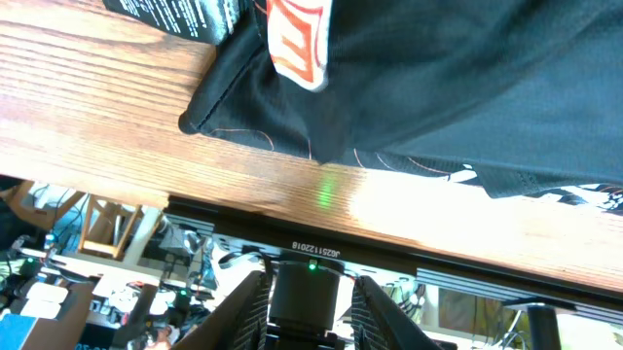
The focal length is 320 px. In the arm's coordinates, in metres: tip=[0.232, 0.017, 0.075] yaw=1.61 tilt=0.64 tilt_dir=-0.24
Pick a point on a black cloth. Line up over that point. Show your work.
Black cloth: pixel (453, 68)
Going straight down, the gripper lands at: (350, 85)
Error right in the picture ≈ 0.036 m
Error up in the picture ≈ 0.021 m
Picture right, in the arm's axes = (cos(yaw), sin(yaw)) = (cos(1.61), sin(1.61)) = (-0.039, 0.999)
Picture up, in the arm's axes = (-sin(yaw), cos(yaw)) = (-0.999, -0.039)
Move = error right · picture right + error up · picture up = 0.036 · (-0.039, 0.999) + 0.021 · (-0.999, -0.039) = (-0.022, 0.035) m
Goal = tip + move = (0.232, 0.017) + (-0.022, 0.035) = (0.210, 0.052) m
Distance to move = √((-0.022)² + 0.035²) = 0.041 m
Lined up already (within 0.02 m)? 0.041 ≥ 0.02, so no
